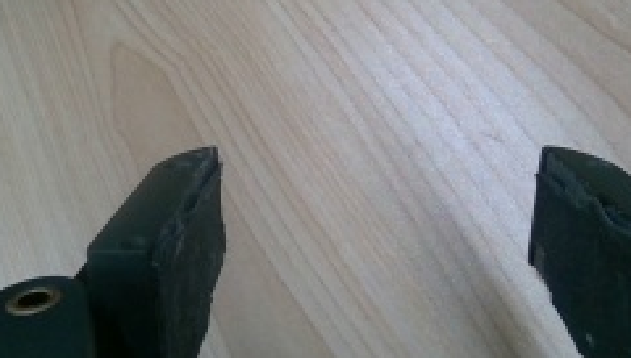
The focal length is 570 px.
<question>how far between the surface at (209,164) and the surface at (500,330)
[mm] Tell me briefly.</question>
<answer>Roughly 88 mm in a straight line.</answer>
<question>What's nearer the camera in this picture, the surface at (390,348) or the surface at (88,190)? Tell me briefly.</question>
<answer>The surface at (390,348) is closer to the camera.</answer>
<question>Find the difference in distance from the camera, the surface at (461,222) versus the surface at (130,356). [mm] Tell me briefly.</question>
<answer>It's 80 mm farther away.</answer>
<question>Determine the distance from the surface at (130,356) to the surface at (390,348). [mm] Tell me briefly.</question>
<answer>Around 87 mm, point to point.</answer>
<question>As seen in the photo, which lies farther from the camera: the surface at (209,164) or the surface at (500,330)? Tell me briefly.</question>
<answer>the surface at (500,330)</answer>
